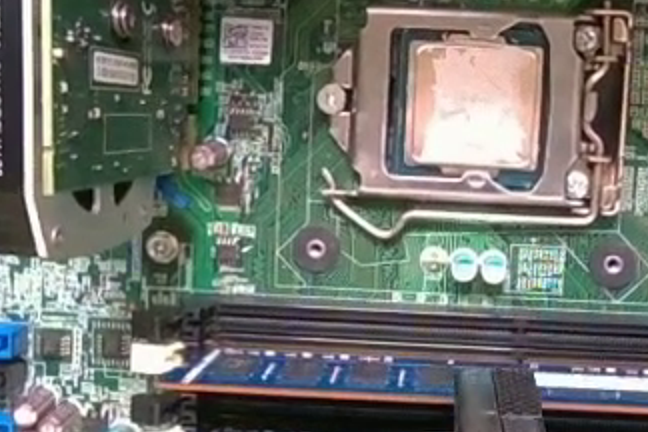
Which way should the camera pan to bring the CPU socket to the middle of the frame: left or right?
Right
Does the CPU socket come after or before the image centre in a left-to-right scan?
After
